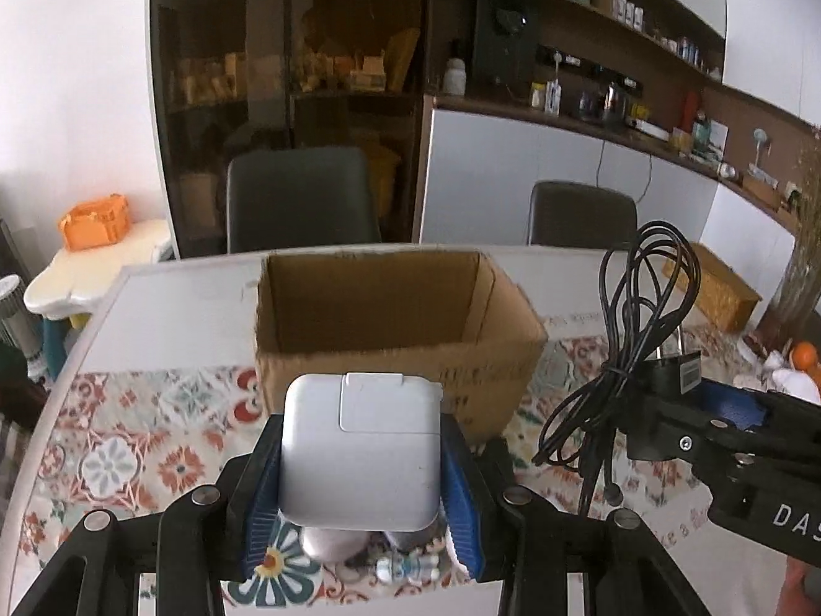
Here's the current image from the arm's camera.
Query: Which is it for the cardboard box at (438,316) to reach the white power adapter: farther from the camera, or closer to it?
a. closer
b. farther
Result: a
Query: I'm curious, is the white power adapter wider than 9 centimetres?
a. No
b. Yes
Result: a
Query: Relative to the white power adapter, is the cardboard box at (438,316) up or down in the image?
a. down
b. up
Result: b
